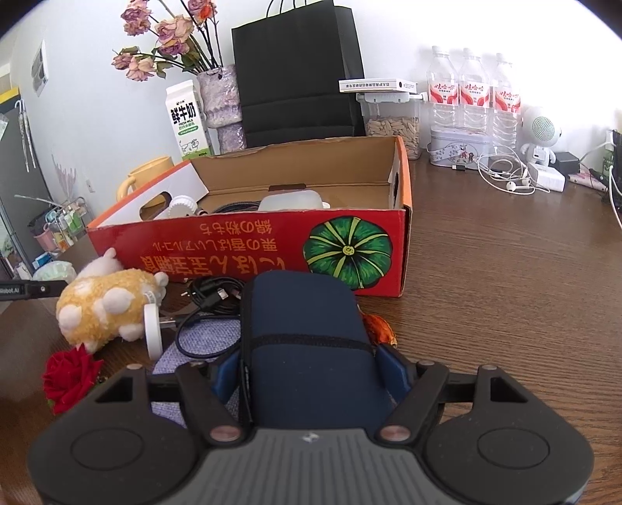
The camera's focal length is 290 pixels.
The z-distance from the camera to the point at (278, 148) is 37 cm.
The range from the camera to the point at (374, 42) is 43 cm.
From the camera's viewpoint, the farther of the point at (297, 197) and the point at (196, 297) is the point at (297, 197).
